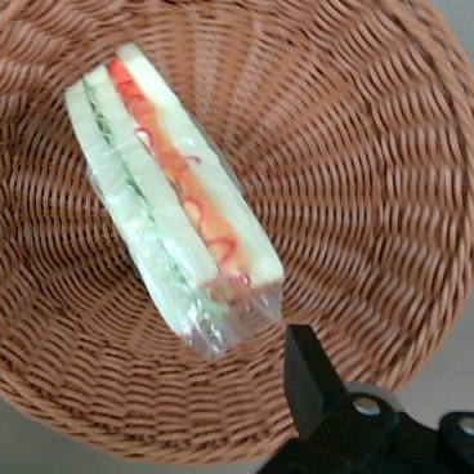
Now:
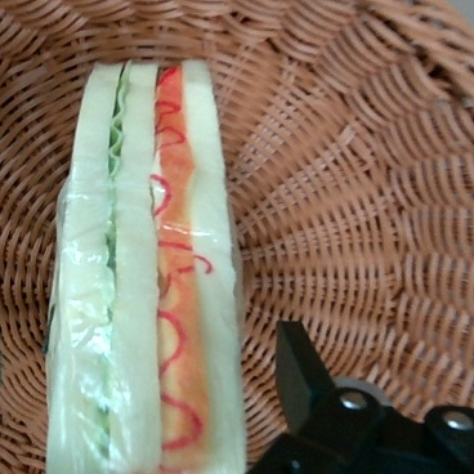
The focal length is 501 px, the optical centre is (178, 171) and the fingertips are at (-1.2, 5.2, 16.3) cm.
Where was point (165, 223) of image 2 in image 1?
[157, 151]
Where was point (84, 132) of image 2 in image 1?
[80, 132]
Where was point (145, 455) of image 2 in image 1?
[206, 271]
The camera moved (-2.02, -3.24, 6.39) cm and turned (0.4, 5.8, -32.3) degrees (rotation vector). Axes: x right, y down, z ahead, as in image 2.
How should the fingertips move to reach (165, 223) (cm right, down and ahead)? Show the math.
Same point in image 1: (157, 151)
Lens distortion: small
With the camera's turn undone = (157, 151) rotated by (-0.4, -5.8, 32.3) degrees = (122, 132)
Shift in y = 132 - 223 = -91 px
Pixels from centre = 132 - 171 = -39 px
Depth = (focal length · move down - pixels from centre · move ahead) / shift = (501 · (-3.24) - (-39) · 6.39) / (-91) = (-1623.24 - (-249.21)) / (-91) = -1374.03 / (-91) = 15.1 cm
Right of the camera = (x - centre x) · depth / focal length = (165 - 178) · 15.1 / 501 = -0.4 cm
Down from the camera = (y - centre y) · depth / focal length = (223 - 171) · 15.1 / 501 = 1.6 cm
From the fingertips = (right, down, depth) - fingertips = (-0.4, 1.6, 15.1) - (-1.2, 5.2, 16.3) = (0.8, -3.6, -1.2) cm
Between the fingers? no
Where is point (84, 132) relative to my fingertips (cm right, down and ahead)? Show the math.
Same point in image 1: (80, 132)
Lens distortion: small
With the camera's turn undone = (80, 132) rotated by (-0.4, -5.8, 32.3) degrees = (65, 73)
Shift in y = 73 - 132 = -59 px
Pixels from centre = 73 - 171 = -98 px
Depth = (focal length · move down - pixels from centre · move ahead) / shift = (501 · (-3.24) - (-98) · 6.39) / (-59) = (-1623.24 - (-626.22)) / (-59) = -997.02 / (-59) = 16.9 cm
Right of the camera = (x - centre x) · depth / focal length = (84 - 178) · 16.9 / 501 = -3.2 cm
Down from the camera = (y - centre y) · depth / focal length = (132 - 171) · 16.9 / 501 = -1.3 cm
From the fingertips = (right, down, depth) - fingertips = (-3.2, -1.3, 16.9) - (-1.2, 5.2, 16.3) = (-2.0, -6.5, 0.6) cm
Between the fingers? no
